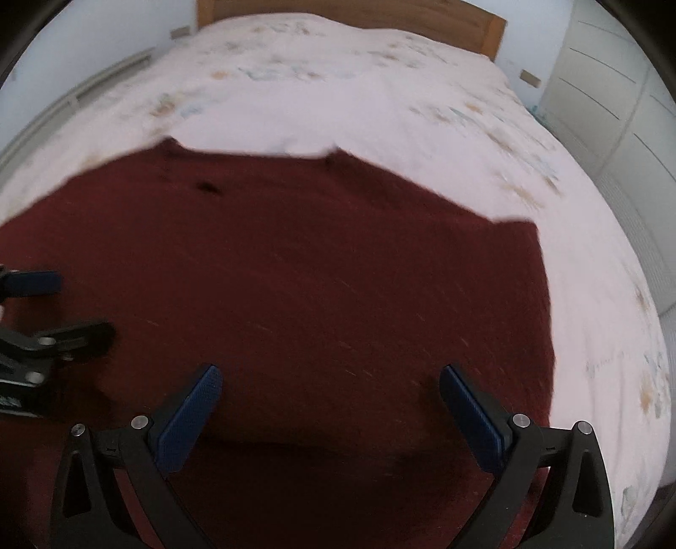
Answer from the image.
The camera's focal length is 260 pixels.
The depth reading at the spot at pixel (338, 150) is 0.198 m.
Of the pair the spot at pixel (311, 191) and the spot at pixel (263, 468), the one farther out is the spot at pixel (311, 191).
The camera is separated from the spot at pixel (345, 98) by 0.312 m.
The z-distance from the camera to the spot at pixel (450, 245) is 0.161 m.
